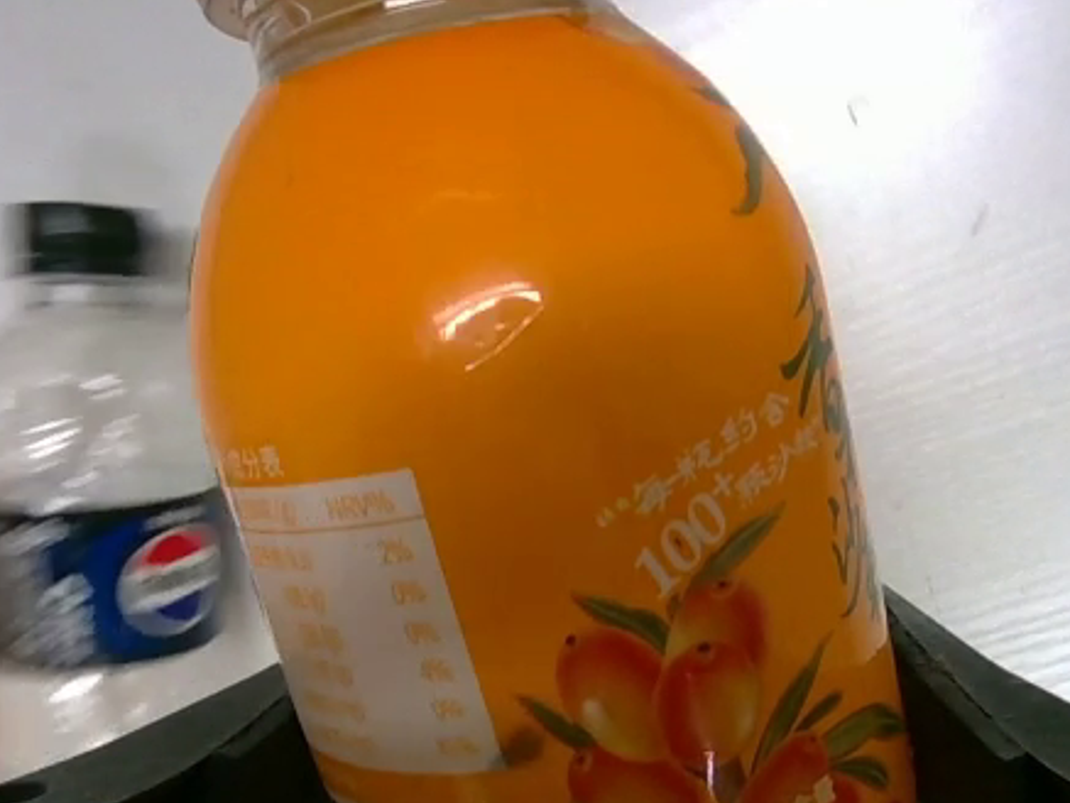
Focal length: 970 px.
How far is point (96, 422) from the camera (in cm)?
22.9
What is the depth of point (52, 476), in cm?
22.5
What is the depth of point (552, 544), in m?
0.08
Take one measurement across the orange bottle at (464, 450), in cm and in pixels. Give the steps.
Real size: about 5.8 cm
Opposite edges: (228, 496), (839, 379)
Apparent size = sqrt((839 - 228)^2 + (496 - 379)^2) = 622 px
